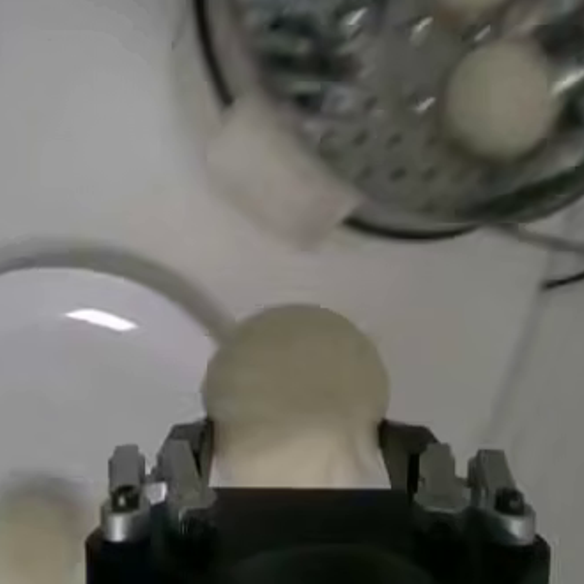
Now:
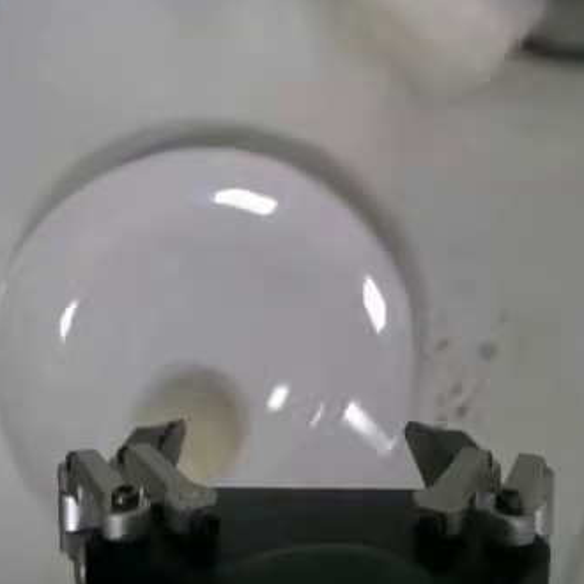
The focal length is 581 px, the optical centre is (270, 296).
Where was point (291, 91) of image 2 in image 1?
[158, 220]
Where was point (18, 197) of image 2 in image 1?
out of view
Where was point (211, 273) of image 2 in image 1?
[66, 383]
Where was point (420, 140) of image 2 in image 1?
[273, 273]
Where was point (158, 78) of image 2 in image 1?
[33, 196]
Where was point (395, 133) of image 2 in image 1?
[251, 265]
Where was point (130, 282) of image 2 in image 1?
out of view
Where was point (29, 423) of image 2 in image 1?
out of view
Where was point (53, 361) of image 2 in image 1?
out of view
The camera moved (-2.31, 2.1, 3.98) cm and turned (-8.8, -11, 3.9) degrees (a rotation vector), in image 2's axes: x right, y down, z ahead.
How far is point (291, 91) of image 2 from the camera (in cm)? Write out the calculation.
Same point in image 1: (158, 220)
Lens distortion: small
Corrected for the turn = (158, 220) rotated by (8.8, 11, -3.9) degrees = (261, 133)
Parallax in y = 133 - 91 = 42 px
Pixels from centre = 133 - 296 = -163 px
Depth = (focal length · move down - pixels from centre · move ahead) / parallax = (581 · 2.1 - (-163) · 3.98) / 42 = (1220.1 - (-648.74)) / 42 = 1868.84 / 42 = 44.5 cm
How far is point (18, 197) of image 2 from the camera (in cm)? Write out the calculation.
Same point in image 1: out of view, so can't triangulate
Depth by eye ≈ 42.6 cm
